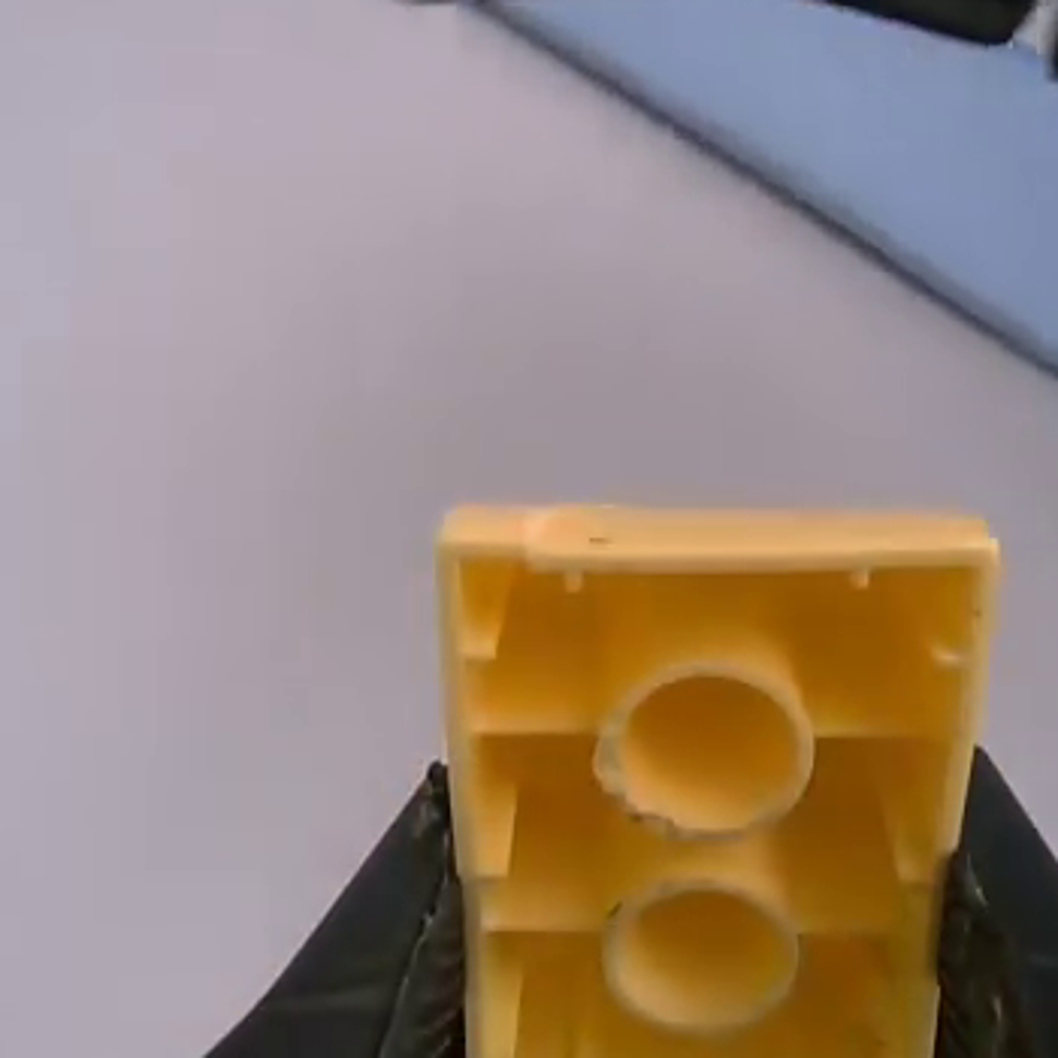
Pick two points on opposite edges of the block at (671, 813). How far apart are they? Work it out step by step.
Actual size ≈ 3.1 cm
Edge pixels: (454, 813), (959, 813)
Size in pixels = 959 - 454 = 505 px
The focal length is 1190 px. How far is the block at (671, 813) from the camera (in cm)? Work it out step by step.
Distance = focal length * actual size / size in pixels = 1190 * 3.1 / 505 = 7.3 cm
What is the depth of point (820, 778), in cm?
7.6
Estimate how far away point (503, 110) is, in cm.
47.3
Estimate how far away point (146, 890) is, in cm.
24.8
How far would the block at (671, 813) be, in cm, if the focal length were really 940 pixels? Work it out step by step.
Distance = focal length * actual size / size in pixels = 940 * 3.1 / 505 = 5.8 cm
